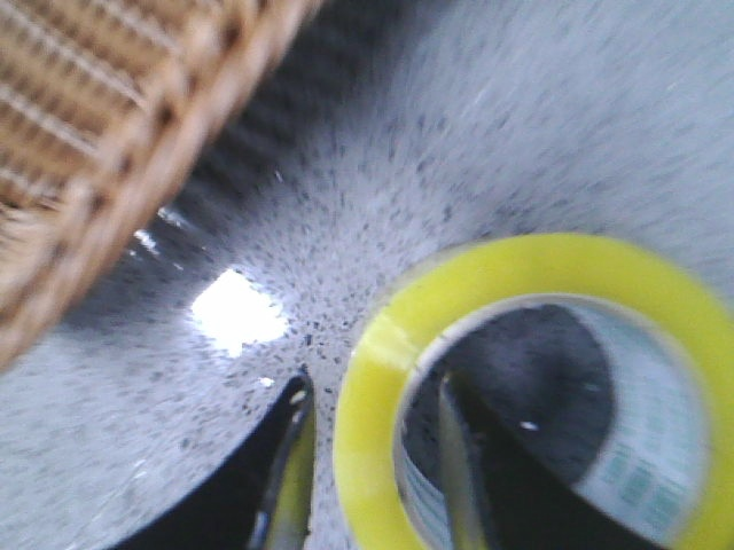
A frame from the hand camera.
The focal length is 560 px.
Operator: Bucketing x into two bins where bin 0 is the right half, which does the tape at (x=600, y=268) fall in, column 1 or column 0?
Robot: column 0
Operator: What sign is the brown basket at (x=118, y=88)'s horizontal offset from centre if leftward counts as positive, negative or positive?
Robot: positive
